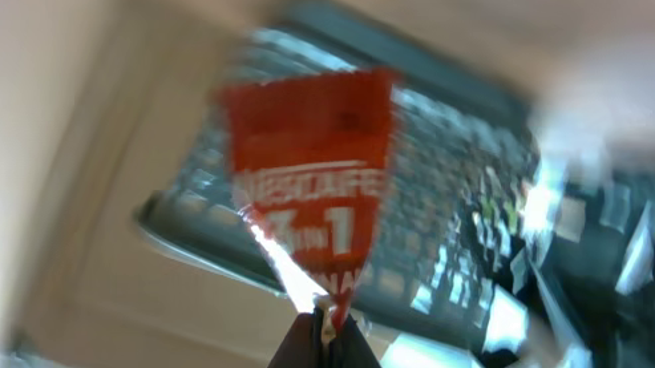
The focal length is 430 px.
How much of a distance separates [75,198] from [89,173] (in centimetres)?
5.8

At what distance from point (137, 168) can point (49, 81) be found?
22.3 cm

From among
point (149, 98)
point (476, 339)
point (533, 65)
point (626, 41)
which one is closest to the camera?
point (626, 41)

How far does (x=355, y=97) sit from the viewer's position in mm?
93

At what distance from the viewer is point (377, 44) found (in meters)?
0.443

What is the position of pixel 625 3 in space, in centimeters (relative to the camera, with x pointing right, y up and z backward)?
(16.5, 10.0, -23.4)

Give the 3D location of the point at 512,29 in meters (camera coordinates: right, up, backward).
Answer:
(0.138, 0.116, -0.319)

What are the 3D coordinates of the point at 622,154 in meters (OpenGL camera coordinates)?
(0.309, 0.031, -0.449)

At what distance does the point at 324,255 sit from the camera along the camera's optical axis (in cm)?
9.1

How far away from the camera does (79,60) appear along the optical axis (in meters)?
0.706

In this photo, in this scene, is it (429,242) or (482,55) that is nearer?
(482,55)

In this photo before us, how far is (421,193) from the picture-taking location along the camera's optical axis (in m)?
0.449

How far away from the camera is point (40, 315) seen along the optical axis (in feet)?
2.798

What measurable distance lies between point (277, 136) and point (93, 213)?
86.6 centimetres

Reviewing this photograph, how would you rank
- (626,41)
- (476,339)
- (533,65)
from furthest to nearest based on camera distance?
(476,339) > (533,65) > (626,41)

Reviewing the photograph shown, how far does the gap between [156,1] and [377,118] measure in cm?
80.9

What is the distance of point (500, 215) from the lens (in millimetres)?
446

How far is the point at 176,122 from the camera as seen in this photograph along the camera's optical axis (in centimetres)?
81.5

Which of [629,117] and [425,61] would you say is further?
[425,61]

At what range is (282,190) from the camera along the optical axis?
0.093m

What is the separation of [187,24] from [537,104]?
63.0 cm

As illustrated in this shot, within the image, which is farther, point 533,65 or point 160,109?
point 160,109

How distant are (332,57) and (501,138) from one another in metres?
0.199
